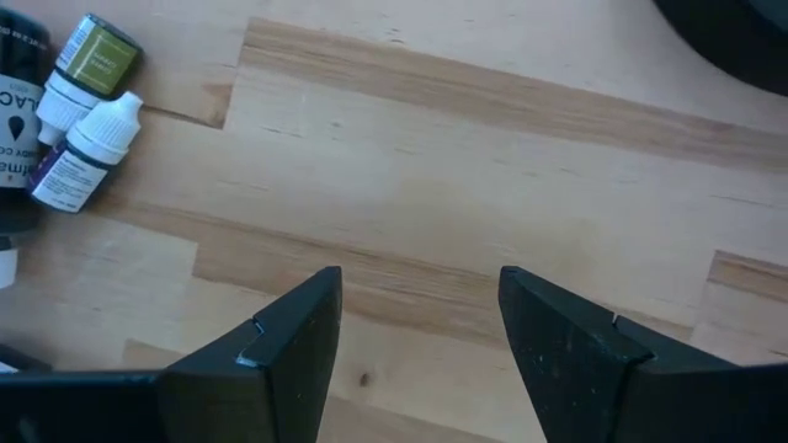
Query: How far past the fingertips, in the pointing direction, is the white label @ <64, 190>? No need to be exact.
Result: Still 36 millimetres.
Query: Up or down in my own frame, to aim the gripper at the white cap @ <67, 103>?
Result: For pointing at the white cap @ <67, 103>, the required vertical shift in gripper coordinates is up.
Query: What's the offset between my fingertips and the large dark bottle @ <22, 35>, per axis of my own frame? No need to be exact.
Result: That's 135 millimetres to the left, 67 millimetres up and 52 millimetres forward.
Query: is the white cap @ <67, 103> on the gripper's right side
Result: no
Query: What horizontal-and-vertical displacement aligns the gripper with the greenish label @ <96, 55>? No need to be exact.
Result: Move 112 millimetres to the left and 61 millimetres up to align with the greenish label @ <96, 55>.
